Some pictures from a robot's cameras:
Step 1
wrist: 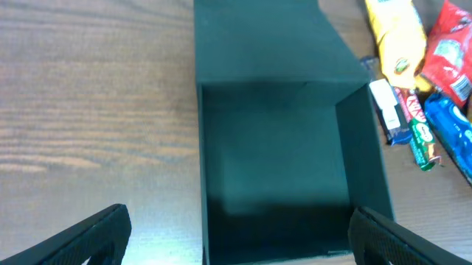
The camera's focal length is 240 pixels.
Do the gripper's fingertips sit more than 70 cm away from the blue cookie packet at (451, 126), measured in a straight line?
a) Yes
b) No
b
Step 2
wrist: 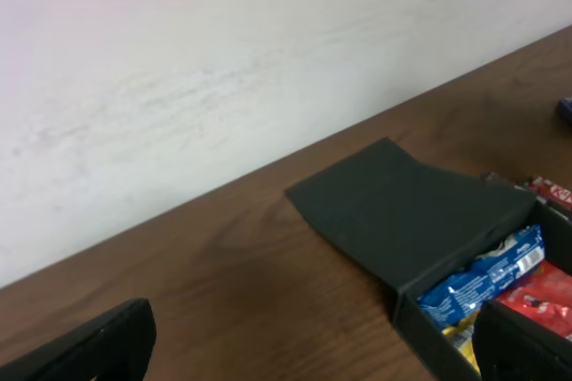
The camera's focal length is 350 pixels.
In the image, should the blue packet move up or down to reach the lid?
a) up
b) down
a
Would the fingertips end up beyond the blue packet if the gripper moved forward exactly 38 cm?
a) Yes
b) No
a
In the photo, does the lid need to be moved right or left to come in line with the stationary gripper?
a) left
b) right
a
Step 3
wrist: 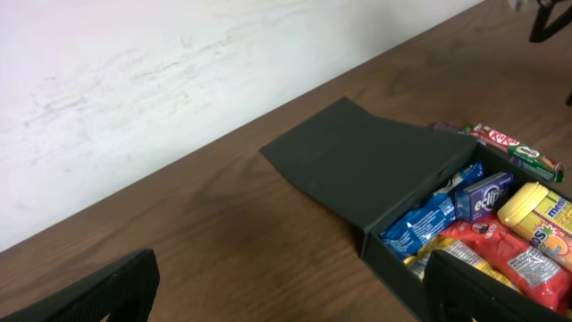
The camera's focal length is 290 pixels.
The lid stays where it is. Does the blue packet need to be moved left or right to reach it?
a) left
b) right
b
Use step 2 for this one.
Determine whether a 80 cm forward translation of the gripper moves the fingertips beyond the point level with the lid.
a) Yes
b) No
a
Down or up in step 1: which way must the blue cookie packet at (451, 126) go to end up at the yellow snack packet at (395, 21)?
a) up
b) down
a
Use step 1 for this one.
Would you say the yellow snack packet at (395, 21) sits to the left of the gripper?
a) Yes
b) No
b
